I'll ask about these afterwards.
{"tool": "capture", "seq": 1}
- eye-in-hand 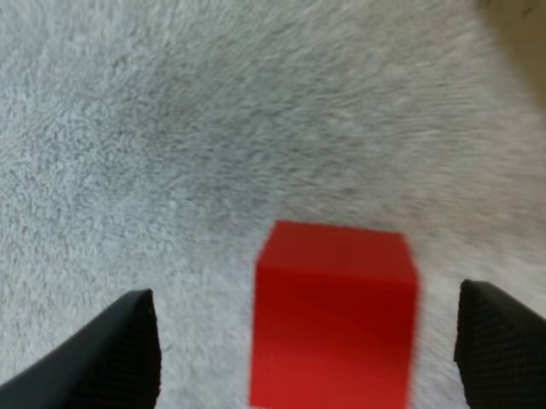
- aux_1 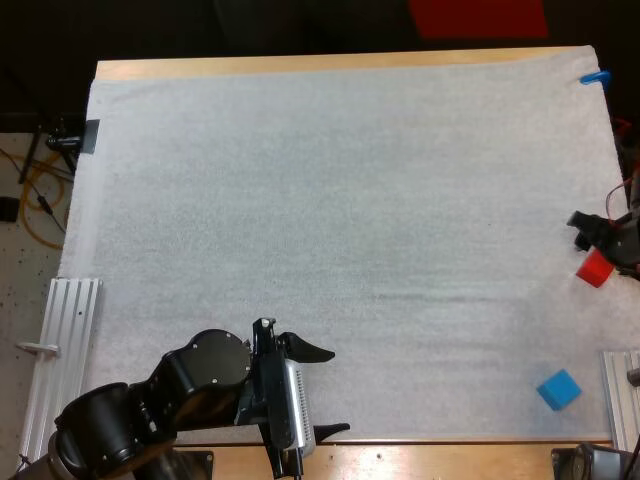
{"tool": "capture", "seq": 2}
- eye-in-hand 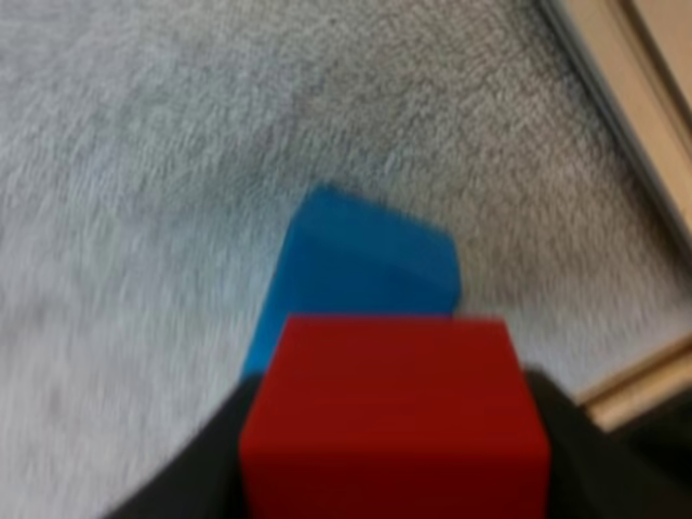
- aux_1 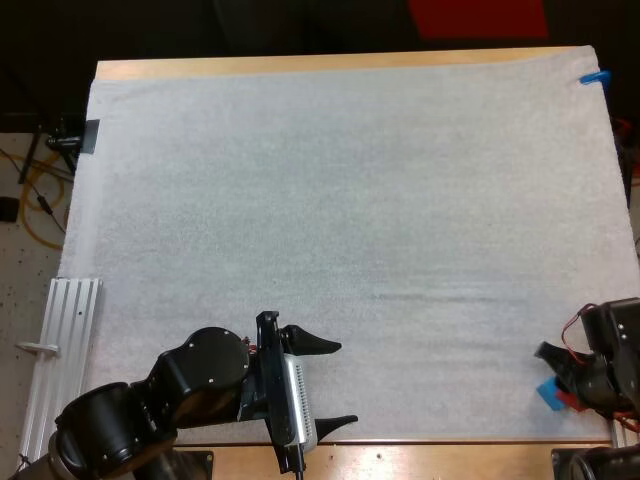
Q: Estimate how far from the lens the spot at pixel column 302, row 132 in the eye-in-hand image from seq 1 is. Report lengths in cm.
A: 15.6 cm
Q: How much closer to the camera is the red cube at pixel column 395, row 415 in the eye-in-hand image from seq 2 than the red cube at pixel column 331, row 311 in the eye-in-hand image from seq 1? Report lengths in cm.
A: 2.6 cm
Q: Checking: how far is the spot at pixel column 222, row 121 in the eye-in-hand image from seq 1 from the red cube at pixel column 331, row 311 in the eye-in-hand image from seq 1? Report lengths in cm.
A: 6.9 cm
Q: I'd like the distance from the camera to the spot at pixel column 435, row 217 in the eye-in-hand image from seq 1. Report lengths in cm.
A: 15.7 cm
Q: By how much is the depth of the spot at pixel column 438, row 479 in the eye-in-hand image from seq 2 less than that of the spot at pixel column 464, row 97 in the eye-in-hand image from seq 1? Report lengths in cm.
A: 5.8 cm
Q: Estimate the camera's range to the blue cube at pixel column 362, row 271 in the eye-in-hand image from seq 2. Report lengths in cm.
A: 16.2 cm
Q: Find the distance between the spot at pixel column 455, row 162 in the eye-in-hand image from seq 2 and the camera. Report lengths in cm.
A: 18.2 cm
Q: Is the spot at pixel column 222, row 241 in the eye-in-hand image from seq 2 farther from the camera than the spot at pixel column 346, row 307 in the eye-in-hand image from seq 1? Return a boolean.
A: True
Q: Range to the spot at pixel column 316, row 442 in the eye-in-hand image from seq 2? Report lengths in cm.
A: 9.2 cm
